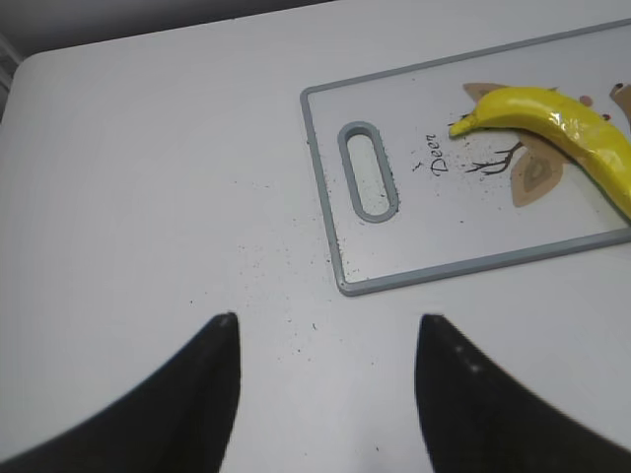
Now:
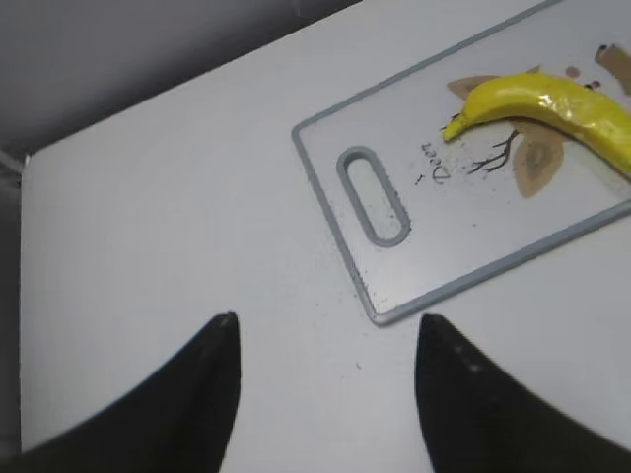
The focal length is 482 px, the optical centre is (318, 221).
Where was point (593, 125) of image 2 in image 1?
[597, 151]
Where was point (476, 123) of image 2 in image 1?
[484, 127]
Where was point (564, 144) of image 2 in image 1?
[564, 165]
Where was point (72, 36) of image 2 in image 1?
out of view
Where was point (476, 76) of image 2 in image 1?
[494, 84]
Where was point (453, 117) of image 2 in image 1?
[462, 116]
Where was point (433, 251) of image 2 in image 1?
[415, 237]
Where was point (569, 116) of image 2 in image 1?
[576, 138]
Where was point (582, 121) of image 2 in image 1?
[587, 145]
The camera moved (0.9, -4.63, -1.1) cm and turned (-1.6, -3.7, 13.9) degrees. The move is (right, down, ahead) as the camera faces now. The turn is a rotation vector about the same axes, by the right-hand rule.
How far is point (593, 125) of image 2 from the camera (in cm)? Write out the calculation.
Match in image 1: (597, 151)
Lens distortion: small
Corrected for the turn = (597, 151) rotated by (1.6, 3.7, -13.9) degrees = (614, 62)
Shift in y = 62 - 125 = -63 px
Pixels from centre = 62 - 221 = -159 px
Depth = (focal length × move down - pixels from centre × move ahead) / shift = (482 × (-4.63) - (-159) × (-1.1)) / (-63) = (-2231.66 - 174.9) / (-63) = -2406.56 / (-63) = 38.2 cm
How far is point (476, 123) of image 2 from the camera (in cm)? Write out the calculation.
Match in image 1: (484, 127)
Lens distortion: small
Corrected for the turn = (484, 127) rotated by (1.6, 3.7, -13.9) degrees = (490, 69)
Shift in y = 69 - 123 = -54 px
Pixels from centre = 69 - 221 = -152 px
Depth = (focal length × move down - pixels from centre × move ahead) / shift = (482 × (-4.63) - (-152) × (-1.1)) / (-54) = (-2231.66 - 167.2) / (-54) = -2398.86 / (-54) = 44.4 cm
